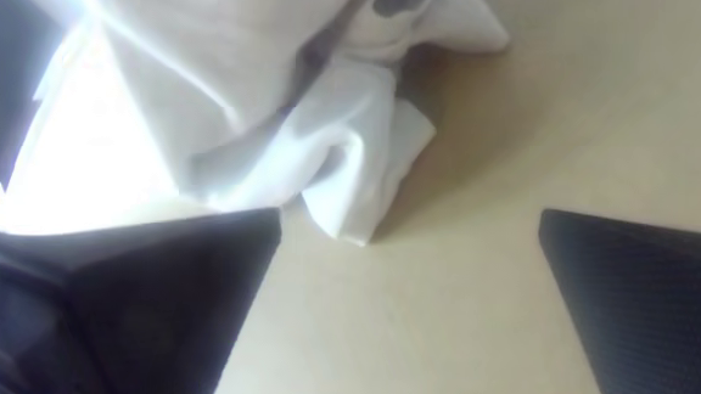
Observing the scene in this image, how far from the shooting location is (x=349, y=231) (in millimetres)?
201

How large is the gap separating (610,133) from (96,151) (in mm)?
499

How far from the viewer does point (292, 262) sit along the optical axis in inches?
9.16

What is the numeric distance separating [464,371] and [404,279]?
0.173 feet

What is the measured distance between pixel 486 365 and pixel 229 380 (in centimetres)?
15.0

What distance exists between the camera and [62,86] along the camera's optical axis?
2.136ft

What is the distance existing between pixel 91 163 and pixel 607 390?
0.510 meters

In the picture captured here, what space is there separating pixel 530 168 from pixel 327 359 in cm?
13.6

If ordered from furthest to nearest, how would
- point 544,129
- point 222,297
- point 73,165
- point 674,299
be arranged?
1. point 73,165
2. point 544,129
3. point 222,297
4. point 674,299

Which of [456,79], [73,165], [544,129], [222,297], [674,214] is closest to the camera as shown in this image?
[222,297]

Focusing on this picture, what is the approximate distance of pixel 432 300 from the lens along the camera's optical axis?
0.608 ft

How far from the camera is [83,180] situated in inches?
16.82

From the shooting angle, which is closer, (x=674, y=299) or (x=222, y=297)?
(x=674, y=299)

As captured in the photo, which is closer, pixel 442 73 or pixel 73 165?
pixel 442 73

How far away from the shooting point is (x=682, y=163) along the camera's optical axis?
0.141 metres

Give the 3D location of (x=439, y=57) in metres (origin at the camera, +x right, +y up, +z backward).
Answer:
(0.051, 0.080, -0.227)

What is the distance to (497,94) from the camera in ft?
0.658

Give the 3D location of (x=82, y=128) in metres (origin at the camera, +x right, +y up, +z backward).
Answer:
(-0.377, 0.072, -0.490)

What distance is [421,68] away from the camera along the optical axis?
0.759 feet

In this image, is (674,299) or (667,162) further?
(667,162)

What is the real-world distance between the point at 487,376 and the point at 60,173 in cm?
57.5

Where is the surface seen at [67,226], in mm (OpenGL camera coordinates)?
(-336, -53, -413)

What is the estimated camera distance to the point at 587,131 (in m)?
0.170
